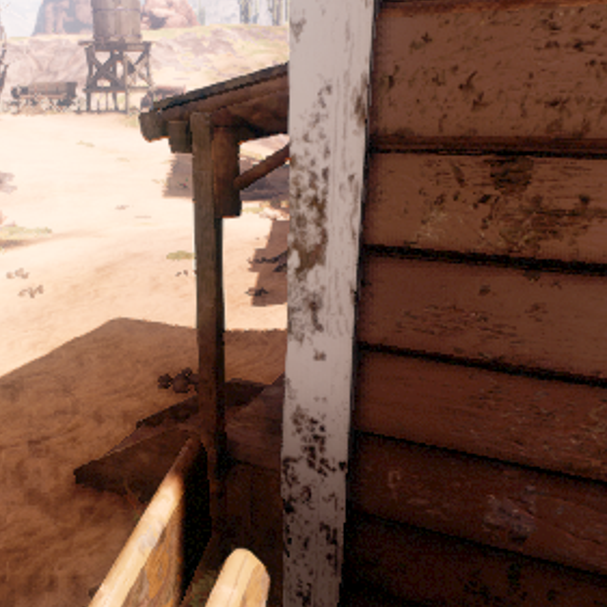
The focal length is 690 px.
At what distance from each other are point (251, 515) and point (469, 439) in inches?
174

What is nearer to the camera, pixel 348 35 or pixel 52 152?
pixel 348 35

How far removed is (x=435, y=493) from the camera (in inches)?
62.2

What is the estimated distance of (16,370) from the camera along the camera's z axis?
9491mm

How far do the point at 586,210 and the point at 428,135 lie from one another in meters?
0.31

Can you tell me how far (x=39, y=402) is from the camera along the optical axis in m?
8.53

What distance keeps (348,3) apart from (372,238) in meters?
0.44

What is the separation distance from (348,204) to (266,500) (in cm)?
446

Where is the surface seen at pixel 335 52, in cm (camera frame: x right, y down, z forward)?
(5, -47, 137)

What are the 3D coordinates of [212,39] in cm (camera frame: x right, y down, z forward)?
(-702, -1927, 5192)

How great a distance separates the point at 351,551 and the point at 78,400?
767cm

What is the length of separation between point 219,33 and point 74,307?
1785 inches

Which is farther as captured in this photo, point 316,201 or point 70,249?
point 70,249

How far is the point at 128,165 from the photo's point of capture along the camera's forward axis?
27892 mm

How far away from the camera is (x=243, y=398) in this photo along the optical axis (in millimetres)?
7193

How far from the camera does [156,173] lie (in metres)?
27.3

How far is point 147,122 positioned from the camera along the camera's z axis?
193 inches

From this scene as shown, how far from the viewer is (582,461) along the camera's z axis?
4.73 feet

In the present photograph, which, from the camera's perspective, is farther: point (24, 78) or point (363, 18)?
point (24, 78)

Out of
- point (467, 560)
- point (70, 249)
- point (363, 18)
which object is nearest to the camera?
point (363, 18)

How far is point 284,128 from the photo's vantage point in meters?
6.30

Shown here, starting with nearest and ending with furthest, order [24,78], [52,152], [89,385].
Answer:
[89,385] < [52,152] < [24,78]

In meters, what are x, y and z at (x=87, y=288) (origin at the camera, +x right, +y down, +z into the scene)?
(-4.37, -0.29, 13.40)
